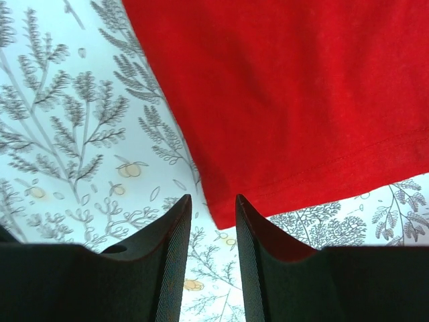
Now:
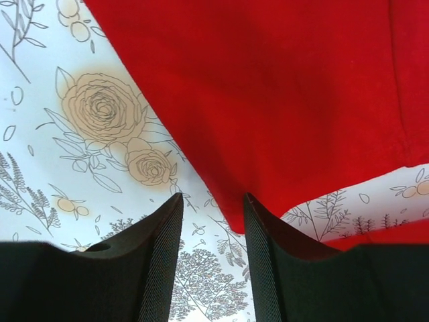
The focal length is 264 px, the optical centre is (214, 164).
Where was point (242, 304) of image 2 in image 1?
hidden
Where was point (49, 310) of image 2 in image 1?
on the gripper
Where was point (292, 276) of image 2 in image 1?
on the gripper
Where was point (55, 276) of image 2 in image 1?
on the gripper
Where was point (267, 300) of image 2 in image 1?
on the gripper
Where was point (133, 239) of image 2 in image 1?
on the gripper
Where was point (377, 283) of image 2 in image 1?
on the gripper
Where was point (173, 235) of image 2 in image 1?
on the gripper
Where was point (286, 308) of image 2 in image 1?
on the gripper
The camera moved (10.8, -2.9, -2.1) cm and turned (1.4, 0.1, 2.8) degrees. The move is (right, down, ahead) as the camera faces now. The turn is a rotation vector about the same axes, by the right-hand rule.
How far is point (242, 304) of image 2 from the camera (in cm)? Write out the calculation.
Same point in image 1: hidden, so can't triangulate
Depth by eye ~ 24.6 cm
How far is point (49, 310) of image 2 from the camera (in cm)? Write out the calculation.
Same point in image 1: it moves with the camera, so can't triangulate
Depth by eye ~ 3.6 cm
